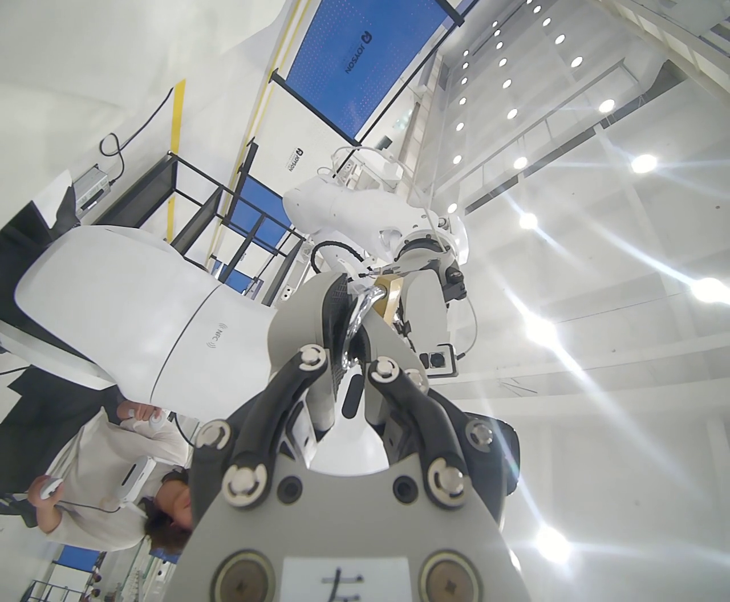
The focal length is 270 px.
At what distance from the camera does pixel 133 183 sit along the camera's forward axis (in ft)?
5.654

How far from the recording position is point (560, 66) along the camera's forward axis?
21.074 ft

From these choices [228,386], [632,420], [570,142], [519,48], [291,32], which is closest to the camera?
[228,386]

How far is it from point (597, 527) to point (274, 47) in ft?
25.834

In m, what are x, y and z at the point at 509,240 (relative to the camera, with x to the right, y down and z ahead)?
(4.054, -1.603, 7.041)

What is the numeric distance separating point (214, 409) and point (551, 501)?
6.968 metres

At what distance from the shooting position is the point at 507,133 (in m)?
7.340

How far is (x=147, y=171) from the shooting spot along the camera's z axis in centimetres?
182.2

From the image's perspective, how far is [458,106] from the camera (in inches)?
335.91

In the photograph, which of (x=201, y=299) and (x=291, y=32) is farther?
(x=291, y=32)

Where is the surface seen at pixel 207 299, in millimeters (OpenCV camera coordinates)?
(-227, -5, 417)

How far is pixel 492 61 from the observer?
7926mm

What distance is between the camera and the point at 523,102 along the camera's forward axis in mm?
7074

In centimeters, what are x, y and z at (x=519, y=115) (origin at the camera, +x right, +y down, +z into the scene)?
(451.1, -509.7, 712.3)

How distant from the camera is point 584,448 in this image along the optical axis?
196.21 inches

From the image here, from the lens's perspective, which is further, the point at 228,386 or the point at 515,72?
the point at 515,72

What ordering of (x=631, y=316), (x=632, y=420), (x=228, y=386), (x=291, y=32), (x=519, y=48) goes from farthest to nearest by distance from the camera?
(x=519, y=48) > (x=631, y=316) > (x=632, y=420) > (x=291, y=32) > (x=228, y=386)

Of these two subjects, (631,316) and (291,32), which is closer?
(291,32)

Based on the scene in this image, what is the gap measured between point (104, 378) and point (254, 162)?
4626 millimetres

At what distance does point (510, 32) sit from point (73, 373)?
1211.8cm

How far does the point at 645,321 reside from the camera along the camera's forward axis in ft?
16.700

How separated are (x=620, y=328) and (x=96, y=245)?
7.711m

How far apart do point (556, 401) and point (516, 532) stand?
2745 millimetres
